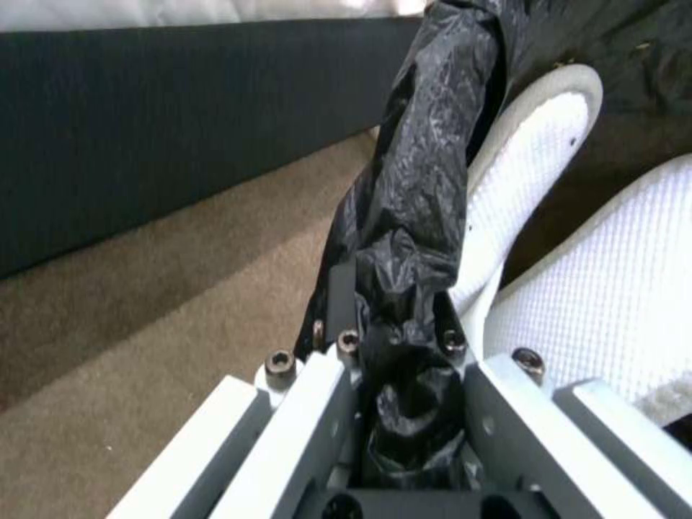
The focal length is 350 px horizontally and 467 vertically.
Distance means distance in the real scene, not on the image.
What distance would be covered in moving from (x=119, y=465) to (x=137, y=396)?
2.41 inches

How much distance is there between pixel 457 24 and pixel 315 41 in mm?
291

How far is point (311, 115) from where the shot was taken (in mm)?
455

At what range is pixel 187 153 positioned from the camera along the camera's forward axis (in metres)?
0.343

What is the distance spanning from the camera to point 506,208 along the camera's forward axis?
16.7 centimetres

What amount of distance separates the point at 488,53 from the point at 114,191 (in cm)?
31.1

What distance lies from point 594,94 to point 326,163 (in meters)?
0.695

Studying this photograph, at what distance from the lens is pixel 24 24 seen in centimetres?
20.7

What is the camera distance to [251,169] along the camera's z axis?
1.404 ft

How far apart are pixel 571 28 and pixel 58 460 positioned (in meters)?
0.522

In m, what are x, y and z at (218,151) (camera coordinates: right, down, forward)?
(-0.135, -0.082, 0.371)

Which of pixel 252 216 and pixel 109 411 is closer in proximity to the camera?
pixel 109 411

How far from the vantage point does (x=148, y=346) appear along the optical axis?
1.553ft

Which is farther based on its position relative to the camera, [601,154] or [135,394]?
[135,394]

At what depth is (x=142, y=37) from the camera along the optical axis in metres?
0.256

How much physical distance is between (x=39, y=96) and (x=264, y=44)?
0.586 ft

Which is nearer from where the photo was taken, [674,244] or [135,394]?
[674,244]

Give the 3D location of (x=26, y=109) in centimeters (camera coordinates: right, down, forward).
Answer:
(-20.8, -7.0, 22.9)

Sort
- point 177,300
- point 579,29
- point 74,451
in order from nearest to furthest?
point 579,29 < point 74,451 < point 177,300

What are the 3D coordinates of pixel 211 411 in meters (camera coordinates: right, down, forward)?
(-0.029, 0.025, 0.077)

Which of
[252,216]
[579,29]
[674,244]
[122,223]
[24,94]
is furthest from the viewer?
[252,216]

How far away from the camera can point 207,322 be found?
0.525 metres

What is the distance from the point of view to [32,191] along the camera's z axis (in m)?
0.259
